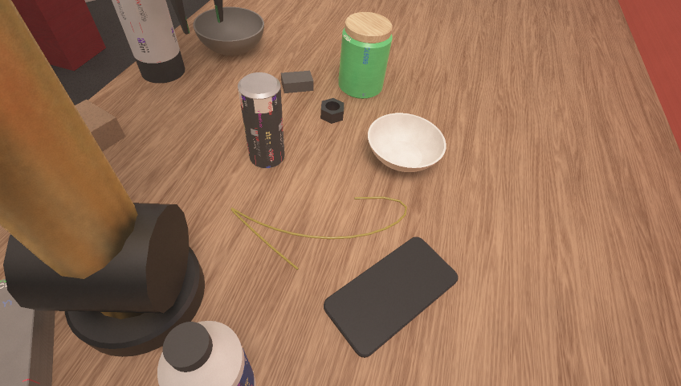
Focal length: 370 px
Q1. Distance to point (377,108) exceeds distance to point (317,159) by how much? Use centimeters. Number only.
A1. 8.8

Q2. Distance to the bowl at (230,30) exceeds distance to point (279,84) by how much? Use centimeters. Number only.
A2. 29.8

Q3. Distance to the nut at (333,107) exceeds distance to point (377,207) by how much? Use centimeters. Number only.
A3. 11.8

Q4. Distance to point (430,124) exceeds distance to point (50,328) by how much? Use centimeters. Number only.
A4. 20.4

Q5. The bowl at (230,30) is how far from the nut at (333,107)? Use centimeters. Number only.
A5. 31.2

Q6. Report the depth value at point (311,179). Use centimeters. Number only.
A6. 54.4

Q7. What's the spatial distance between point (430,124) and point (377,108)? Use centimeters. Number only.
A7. 11.3

